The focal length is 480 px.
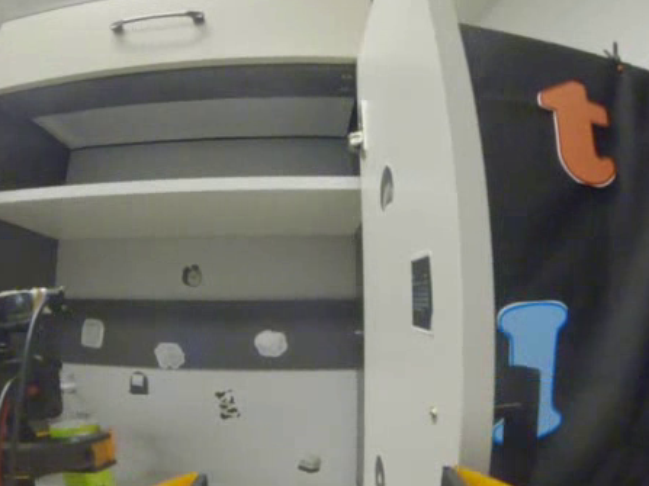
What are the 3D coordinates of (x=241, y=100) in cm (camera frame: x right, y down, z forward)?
(-11.1, -22.0, 59.8)

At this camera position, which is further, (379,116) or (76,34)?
(76,34)

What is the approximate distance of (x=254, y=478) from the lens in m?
0.614

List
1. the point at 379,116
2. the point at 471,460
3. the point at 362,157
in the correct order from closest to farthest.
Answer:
the point at 471,460, the point at 379,116, the point at 362,157

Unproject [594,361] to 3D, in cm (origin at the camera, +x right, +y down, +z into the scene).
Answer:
(55.7, 26.4, 81.1)

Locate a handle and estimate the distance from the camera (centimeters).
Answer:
[157,22], 48.6 centimeters

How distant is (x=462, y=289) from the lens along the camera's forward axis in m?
0.174

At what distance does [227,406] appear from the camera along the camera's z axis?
24.96 inches

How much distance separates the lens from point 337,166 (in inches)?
29.17

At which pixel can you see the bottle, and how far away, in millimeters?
[90,485], 342 millimeters

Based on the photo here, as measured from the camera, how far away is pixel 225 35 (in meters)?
0.483

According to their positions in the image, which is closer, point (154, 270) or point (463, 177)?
point (463, 177)

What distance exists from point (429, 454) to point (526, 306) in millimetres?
696

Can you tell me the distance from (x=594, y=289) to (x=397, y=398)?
29.95 inches

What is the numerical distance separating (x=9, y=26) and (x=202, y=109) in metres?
0.334

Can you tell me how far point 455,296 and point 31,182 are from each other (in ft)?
2.131

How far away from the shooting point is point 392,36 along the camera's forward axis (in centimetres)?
28.9

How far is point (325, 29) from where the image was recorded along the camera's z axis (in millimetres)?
492

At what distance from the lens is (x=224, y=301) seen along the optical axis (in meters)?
0.664
